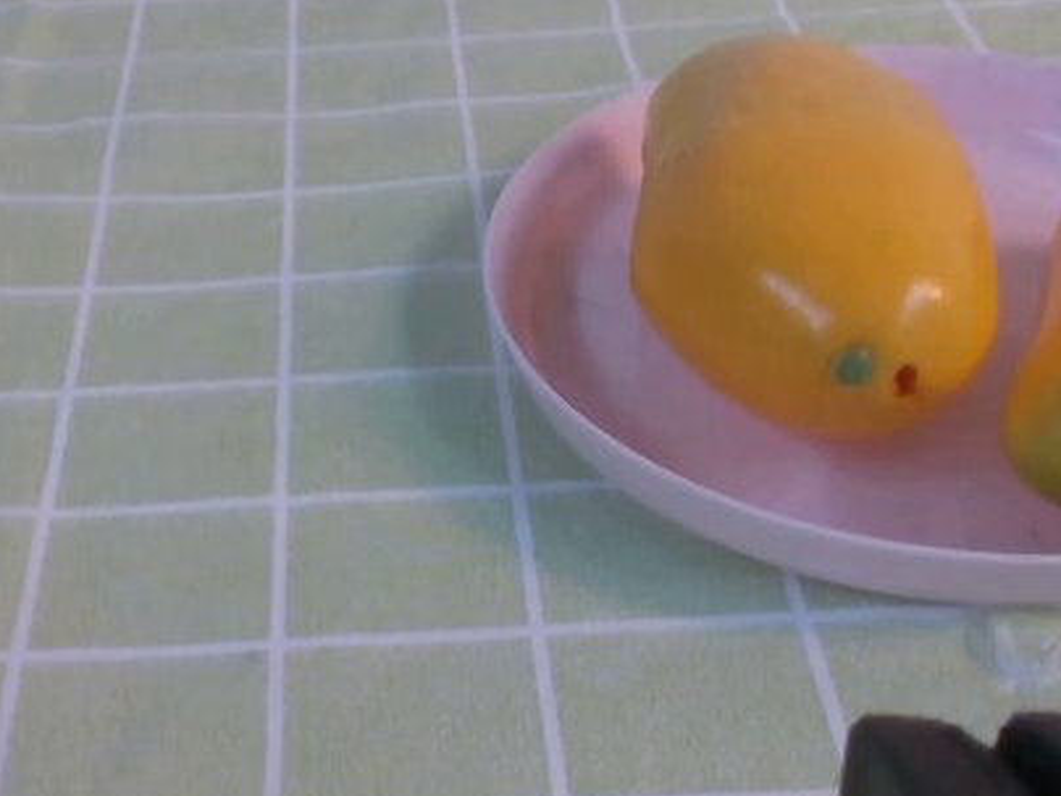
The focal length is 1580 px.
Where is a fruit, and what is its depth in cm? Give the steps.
Location: (815, 229)
Endpoints: (637, 220), (992, 257)
Size in the image = sqrt((992 - 637)^2 + (257 - 220)^2) = 357 px
Physical size: about 6.7 cm
Distance from the camera = focal length * physical size / size in the image = 1580 * 6.7 / 357 = 29.7 cm
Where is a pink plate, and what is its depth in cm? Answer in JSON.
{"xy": [579, 345], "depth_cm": 35.5}
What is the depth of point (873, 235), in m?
0.286
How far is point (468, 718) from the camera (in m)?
0.282
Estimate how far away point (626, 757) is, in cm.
27.3
